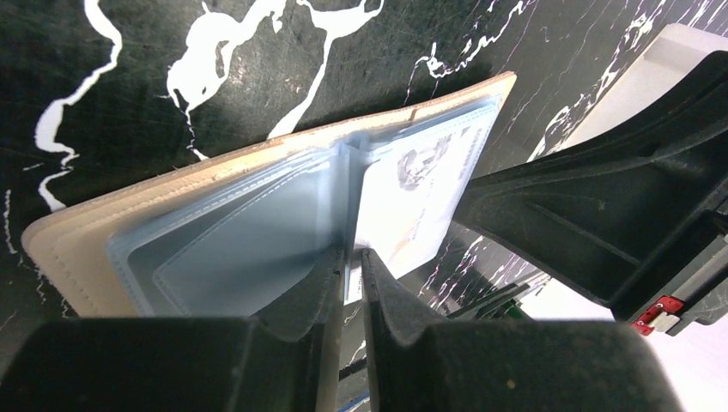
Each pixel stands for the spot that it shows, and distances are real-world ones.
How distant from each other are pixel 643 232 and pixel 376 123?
4.54 inches

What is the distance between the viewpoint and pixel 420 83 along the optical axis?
12.2cm

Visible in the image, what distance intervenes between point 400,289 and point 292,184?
41 mm

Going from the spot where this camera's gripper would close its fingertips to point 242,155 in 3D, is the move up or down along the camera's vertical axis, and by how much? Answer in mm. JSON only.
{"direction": "up", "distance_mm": 31}

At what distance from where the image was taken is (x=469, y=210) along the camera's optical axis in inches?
6.79

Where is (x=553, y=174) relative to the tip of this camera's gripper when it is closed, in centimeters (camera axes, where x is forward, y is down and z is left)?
(0.2, -3.2, -8.3)

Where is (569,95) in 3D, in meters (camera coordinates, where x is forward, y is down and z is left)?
(0.213, -0.066, -0.123)

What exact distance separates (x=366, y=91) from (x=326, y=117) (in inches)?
0.57

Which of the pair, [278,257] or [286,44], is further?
[278,257]

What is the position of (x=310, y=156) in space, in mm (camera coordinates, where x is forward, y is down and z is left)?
(104, -15, 13)

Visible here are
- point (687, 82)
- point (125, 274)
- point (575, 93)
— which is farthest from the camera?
point (575, 93)

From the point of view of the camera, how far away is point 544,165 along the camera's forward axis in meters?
0.159

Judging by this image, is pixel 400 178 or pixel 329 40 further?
pixel 400 178

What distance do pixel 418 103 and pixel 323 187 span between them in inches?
1.79

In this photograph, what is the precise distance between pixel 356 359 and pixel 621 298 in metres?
0.177

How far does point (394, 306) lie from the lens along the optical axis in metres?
0.085

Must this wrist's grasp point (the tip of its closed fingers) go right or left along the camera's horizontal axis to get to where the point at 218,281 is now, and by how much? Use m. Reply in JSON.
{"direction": "left", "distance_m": 0.038}

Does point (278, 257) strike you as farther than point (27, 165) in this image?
Yes

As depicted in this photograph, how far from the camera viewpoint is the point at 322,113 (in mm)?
103

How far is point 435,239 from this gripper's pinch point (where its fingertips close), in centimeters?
4.6

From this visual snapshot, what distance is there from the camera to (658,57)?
0.788ft

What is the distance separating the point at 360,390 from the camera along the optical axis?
1.132ft

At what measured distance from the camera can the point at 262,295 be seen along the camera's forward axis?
125 millimetres

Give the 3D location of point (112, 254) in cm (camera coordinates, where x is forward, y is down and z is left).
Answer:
(8.1, 1.0, 5.4)

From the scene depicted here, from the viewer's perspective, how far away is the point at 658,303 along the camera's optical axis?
0.449 feet

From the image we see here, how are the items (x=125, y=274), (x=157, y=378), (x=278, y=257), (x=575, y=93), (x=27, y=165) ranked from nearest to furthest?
1. (x=157, y=378)
2. (x=27, y=165)
3. (x=125, y=274)
4. (x=278, y=257)
5. (x=575, y=93)

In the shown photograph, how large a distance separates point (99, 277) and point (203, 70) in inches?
2.07
